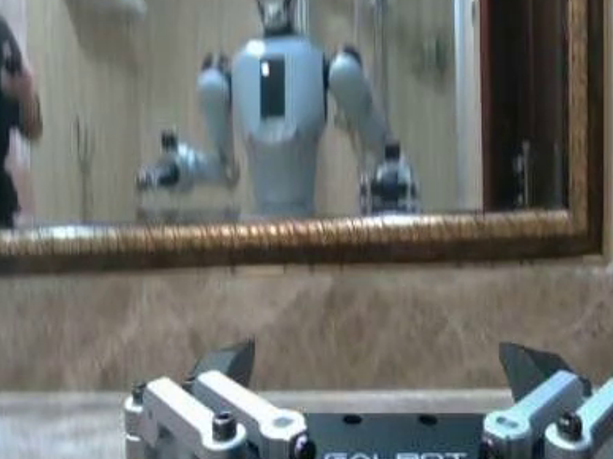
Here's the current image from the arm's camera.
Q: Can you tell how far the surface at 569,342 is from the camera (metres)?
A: approximately 0.56 m
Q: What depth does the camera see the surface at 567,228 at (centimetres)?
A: approximately 56 cm
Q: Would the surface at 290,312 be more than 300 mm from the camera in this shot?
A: yes
